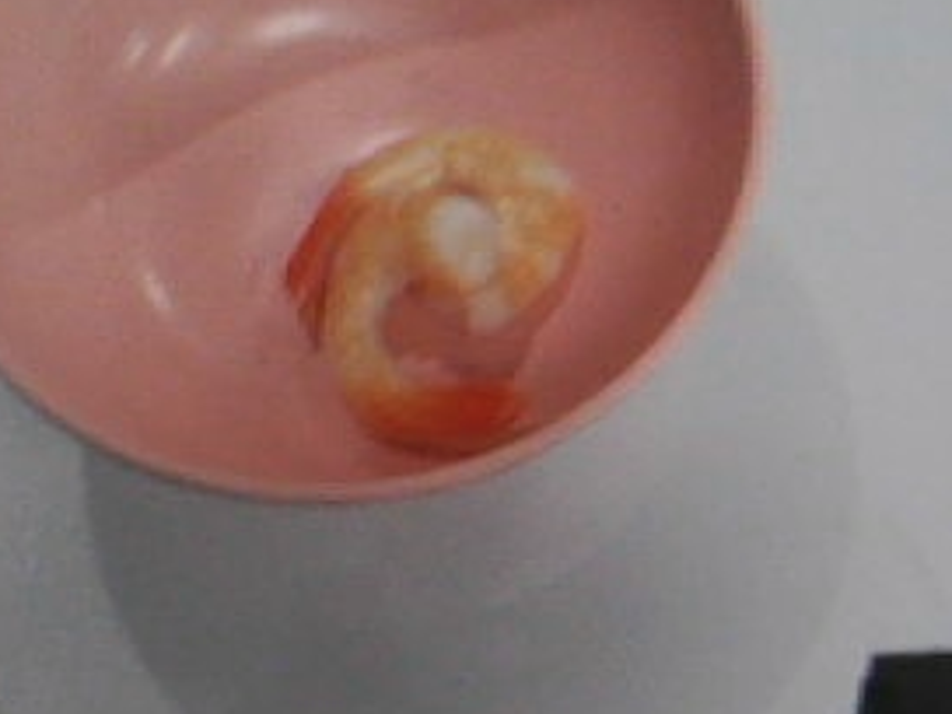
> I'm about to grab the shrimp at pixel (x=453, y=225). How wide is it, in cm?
Approximately 4.6 cm.
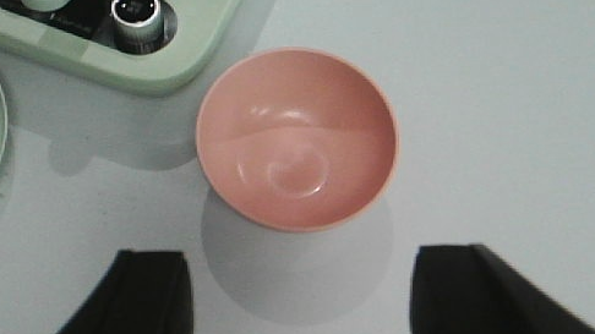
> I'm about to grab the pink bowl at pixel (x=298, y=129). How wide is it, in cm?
Approximately 13.5 cm.
